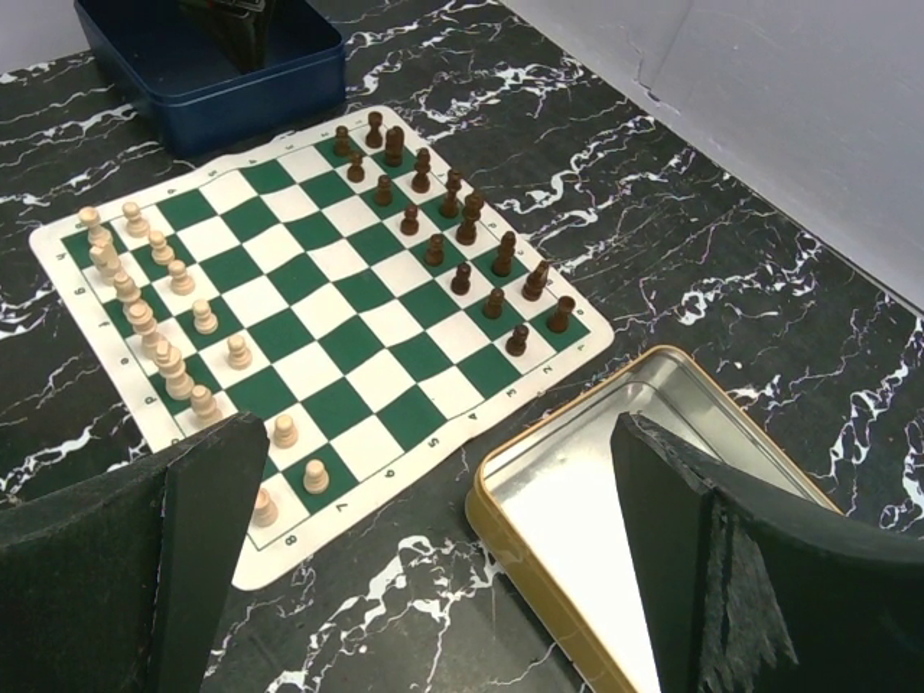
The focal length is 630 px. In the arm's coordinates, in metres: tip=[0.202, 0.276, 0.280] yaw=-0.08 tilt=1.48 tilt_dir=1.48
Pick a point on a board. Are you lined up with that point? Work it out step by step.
Board: pixel (387, 368)
Where the gripper would land if lowered vertically: (394, 639)
Error right in the picture ≈ -0.015 m
Error up in the picture ≈ 0.181 m
Picture right, in the arm's axes = (cos(yaw), sin(yaw)) = (cos(-0.08), sin(-0.08)) = (0.997, -0.080)
Picture up, in the arm's axes = (-sin(yaw), cos(yaw)) = (0.080, 0.997)
Move = error right · picture right + error up · picture up = -0.015 · (0.997, -0.080) + 0.181 · (0.080, 0.997) = (0.000, 0.182) m
New position = tip + move = (0.202, 0.276) + (0.000, 0.182) = (0.202, 0.458) m
Distance to move = √(0.000² + 0.182²) = 0.182 m
Lined up (within 0.02 m)? 0.182 ≥ 0.02, so no
